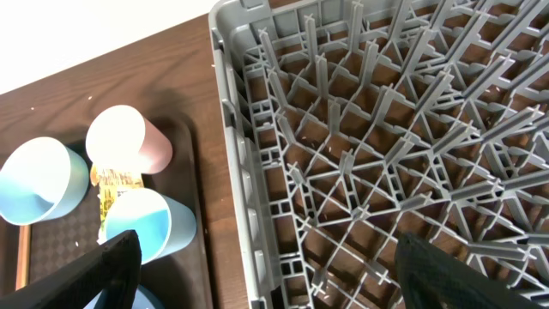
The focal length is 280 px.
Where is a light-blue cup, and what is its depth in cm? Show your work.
Pixel: (45, 175)
Opposite edges: (44, 137), (44, 220)
Size in the image = 220 - 137 = 83 px
True size ≈ 11.8 cm
Distance from the camera = focal length × true size / size in the image = 280 × 11.8 / 83 = 39.8 cm
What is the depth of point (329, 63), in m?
0.36
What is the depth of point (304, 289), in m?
0.30
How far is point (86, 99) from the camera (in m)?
0.46
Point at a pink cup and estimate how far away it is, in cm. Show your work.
Pixel: (129, 146)
Opposite edges: (126, 170), (134, 108)
Size in the image = √((134 - 126)² + (170 - 108)²) = 63 px
True size ≈ 7.2 cm
Distance from the camera = focal length × true size / size in the image = 280 × 7.2 / 63 = 32.0 cm
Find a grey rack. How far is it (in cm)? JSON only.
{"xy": [383, 94], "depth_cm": 27.2}
